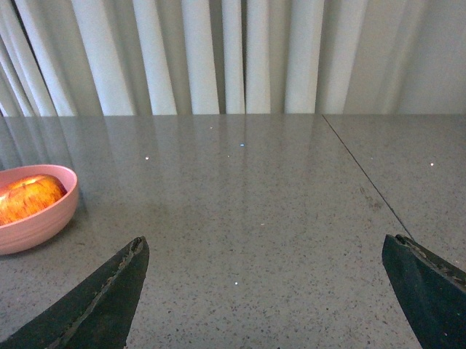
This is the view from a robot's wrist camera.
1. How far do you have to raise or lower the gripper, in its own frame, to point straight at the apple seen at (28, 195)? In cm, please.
down: 10.3
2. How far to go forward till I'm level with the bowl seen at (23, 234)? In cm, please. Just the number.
14.1
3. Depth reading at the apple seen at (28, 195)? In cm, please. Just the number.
31.0
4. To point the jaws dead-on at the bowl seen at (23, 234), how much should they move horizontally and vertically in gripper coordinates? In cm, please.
left: 21.5, down: 12.1
